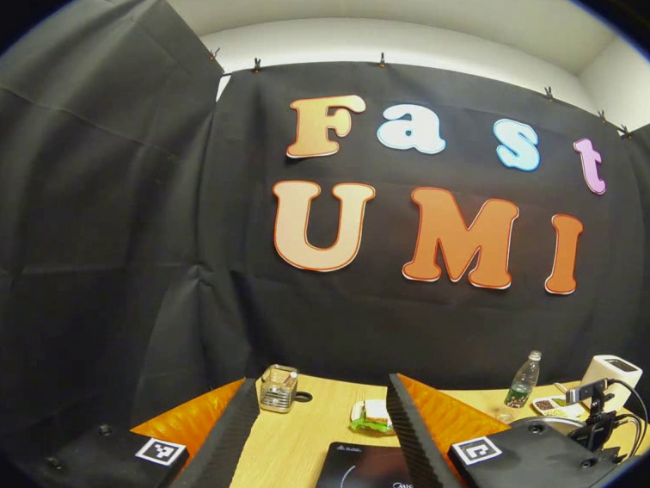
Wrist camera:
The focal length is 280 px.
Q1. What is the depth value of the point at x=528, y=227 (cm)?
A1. ~72.1 centimetres

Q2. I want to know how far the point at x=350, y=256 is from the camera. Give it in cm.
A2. ~84.4 centimetres

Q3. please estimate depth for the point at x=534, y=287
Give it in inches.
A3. ~27.1 inches

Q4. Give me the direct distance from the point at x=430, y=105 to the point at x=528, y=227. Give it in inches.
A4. ~24.0 inches

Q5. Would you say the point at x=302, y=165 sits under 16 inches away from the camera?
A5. Nope

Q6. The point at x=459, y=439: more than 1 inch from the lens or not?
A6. Yep

